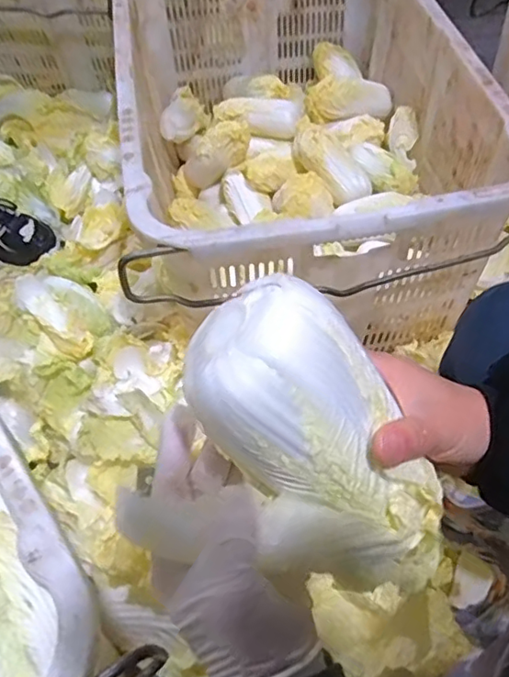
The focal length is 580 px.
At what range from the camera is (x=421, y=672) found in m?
0.530

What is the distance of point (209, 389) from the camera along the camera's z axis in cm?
25.4

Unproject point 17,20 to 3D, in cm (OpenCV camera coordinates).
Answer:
(-44.2, -59.8, 110.2)

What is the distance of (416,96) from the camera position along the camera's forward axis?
936 mm

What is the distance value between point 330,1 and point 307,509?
104.7cm

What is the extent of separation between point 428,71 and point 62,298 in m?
0.663

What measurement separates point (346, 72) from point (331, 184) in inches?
11.15

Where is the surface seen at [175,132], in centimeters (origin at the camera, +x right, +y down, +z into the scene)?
(-14.0, -37.2, 104.6)

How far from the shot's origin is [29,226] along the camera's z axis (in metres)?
1.037

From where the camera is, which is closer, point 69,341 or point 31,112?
point 69,341

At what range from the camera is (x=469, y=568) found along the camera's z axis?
63.7 centimetres

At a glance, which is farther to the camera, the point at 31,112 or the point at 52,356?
the point at 31,112

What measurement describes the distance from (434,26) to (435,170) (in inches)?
8.26

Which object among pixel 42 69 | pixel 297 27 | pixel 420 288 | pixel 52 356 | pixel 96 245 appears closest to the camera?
pixel 420 288

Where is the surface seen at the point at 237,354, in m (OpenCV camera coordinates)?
(-0.007, 0.007, 0.248)

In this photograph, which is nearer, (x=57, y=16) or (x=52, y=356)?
(x=52, y=356)

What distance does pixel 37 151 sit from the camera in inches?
44.50

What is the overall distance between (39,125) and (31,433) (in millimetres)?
658

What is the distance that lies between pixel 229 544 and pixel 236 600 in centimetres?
2.3

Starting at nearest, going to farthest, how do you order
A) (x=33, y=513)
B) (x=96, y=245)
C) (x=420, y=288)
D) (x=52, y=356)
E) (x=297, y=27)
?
(x=33, y=513) → (x=420, y=288) → (x=52, y=356) → (x=96, y=245) → (x=297, y=27)

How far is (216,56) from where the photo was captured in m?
1.102

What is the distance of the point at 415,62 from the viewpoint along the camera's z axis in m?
0.914

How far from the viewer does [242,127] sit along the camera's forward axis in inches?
37.71
